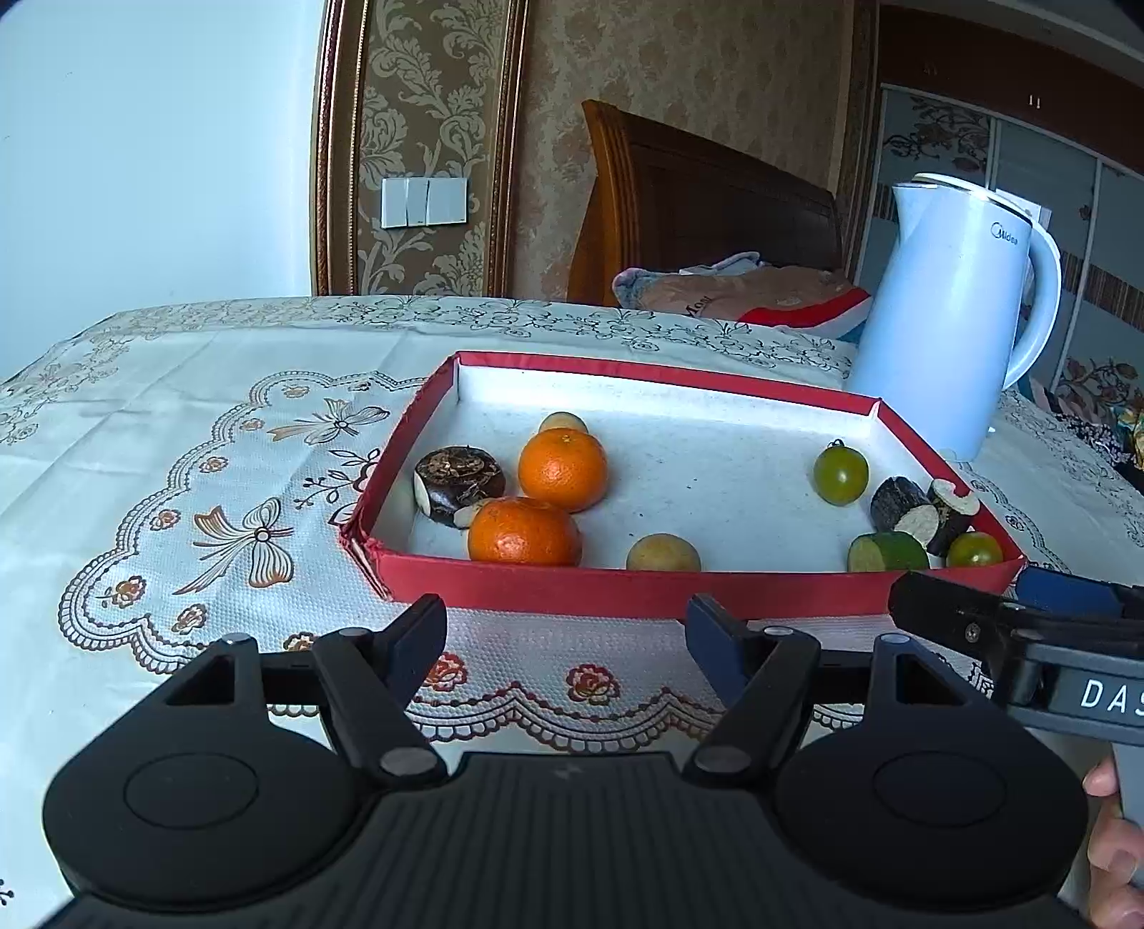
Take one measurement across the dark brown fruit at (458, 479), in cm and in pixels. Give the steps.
Physical span ≈ 4.1 cm
Edge pixels: (422, 513), (487, 453)
Apparent span = √((487 - 422)² + (513 - 453)²) = 88 px
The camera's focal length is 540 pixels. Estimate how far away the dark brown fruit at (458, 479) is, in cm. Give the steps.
Distance = focal length × physical span / apparent span = 540 × 4.1 / 88 = 25.2 cm
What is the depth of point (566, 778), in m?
0.06
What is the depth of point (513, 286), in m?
1.13
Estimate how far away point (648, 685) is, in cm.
17.8
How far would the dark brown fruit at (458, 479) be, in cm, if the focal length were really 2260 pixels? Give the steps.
Distance = focal length × physical span / apparent span = 2260 × 4.1 / 88 = 105.3 cm
